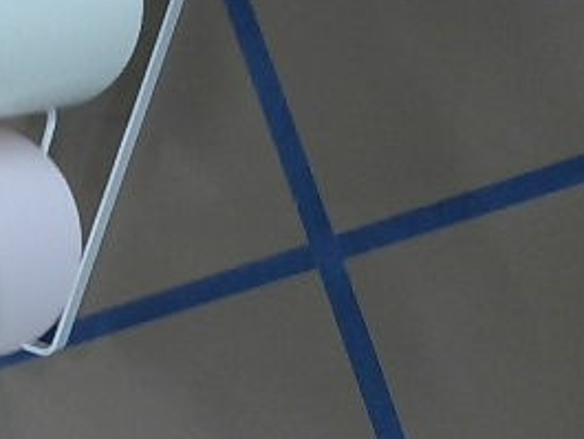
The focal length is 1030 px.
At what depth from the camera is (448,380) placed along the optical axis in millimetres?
387

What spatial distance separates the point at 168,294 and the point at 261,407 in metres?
0.055

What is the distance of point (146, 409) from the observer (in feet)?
1.300

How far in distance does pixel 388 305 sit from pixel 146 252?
0.308 feet

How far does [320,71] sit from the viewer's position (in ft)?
1.288

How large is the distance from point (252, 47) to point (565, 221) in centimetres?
13.1

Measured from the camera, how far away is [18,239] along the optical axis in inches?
10.95

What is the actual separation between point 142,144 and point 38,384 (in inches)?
4.08

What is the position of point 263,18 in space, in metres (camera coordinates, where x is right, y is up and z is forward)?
(-0.011, 0.077, 0.395)

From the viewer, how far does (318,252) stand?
392 millimetres

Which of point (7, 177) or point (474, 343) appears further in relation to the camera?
point (474, 343)

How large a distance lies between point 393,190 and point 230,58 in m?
0.080

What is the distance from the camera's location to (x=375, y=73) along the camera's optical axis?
1.282 feet

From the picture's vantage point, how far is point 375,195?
1.280 ft

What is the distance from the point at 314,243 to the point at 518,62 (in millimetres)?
100

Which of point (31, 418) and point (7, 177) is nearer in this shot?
point (7, 177)

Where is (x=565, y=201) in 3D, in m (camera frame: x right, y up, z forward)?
(0.097, 0.007, 0.385)

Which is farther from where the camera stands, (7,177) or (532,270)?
(532,270)

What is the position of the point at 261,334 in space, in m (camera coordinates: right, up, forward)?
(-0.012, -0.043, 0.393)

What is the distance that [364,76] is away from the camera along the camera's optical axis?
1.284 ft

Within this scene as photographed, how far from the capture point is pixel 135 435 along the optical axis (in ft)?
1.301
